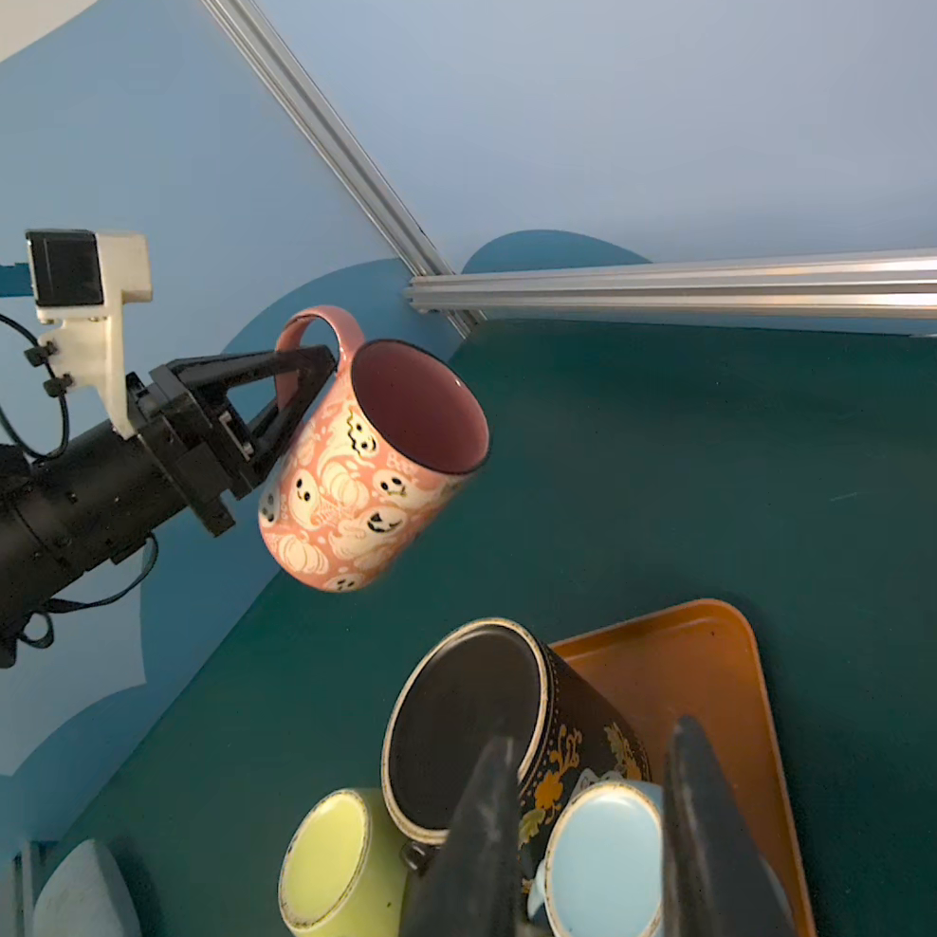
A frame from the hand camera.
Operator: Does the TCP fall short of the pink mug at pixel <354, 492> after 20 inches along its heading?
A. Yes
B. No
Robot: B. No
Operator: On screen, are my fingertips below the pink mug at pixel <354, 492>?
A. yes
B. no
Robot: A. yes
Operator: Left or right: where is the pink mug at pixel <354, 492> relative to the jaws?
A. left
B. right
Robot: A. left
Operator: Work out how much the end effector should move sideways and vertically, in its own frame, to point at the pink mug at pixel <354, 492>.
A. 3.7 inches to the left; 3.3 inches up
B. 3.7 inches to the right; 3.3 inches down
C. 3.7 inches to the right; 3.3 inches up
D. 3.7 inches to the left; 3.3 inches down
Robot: D. 3.7 inches to the left; 3.3 inches down
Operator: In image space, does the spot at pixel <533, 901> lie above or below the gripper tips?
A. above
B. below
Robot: B. below
